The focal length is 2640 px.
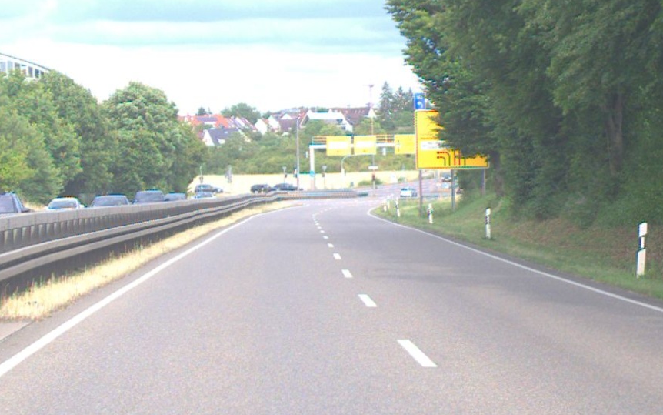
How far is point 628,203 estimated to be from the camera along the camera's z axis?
79647 millimetres

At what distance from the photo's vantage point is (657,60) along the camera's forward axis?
66.9 metres

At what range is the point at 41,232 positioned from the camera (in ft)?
126

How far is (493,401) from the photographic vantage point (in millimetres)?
18641

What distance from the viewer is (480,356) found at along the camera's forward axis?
78.3ft

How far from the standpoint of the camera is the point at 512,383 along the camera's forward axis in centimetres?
2058

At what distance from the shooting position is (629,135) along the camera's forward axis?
262ft

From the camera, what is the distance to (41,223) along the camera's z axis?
35859 millimetres
